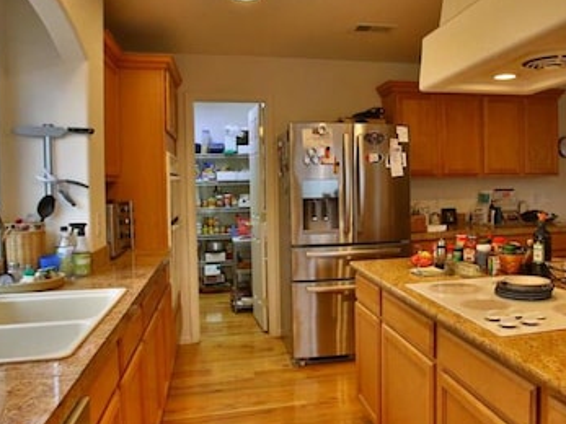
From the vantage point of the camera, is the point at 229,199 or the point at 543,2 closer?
the point at 543,2

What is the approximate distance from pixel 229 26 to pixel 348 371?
2549 mm

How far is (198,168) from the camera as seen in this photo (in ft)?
20.2

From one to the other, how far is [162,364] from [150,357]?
1.45 feet

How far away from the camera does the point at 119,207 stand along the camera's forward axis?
3182mm

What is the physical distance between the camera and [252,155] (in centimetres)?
491

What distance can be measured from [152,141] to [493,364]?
2.67 metres

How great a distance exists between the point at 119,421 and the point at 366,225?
2338 mm

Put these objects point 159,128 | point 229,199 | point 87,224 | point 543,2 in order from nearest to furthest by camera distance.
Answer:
point 543,2 < point 87,224 < point 159,128 < point 229,199

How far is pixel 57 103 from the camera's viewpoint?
256 centimetres

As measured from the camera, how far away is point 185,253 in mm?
4331

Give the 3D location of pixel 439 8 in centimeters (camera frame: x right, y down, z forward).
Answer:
(101, -131, 304)

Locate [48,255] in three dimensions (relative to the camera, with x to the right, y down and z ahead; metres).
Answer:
(-1.08, 0.20, 2.51)

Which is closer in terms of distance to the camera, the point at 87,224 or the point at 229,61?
the point at 87,224

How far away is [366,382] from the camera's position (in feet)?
8.02

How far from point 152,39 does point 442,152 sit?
2468 mm

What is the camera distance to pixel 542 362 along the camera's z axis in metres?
1.05

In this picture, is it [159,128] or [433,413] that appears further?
[159,128]

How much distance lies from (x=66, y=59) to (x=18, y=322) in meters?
1.27

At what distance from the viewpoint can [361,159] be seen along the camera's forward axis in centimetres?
359

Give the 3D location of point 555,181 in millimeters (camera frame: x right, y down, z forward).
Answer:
(2752, -307, 4606)

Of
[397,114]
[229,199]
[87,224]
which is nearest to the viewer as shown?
[87,224]

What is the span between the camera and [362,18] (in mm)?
3271
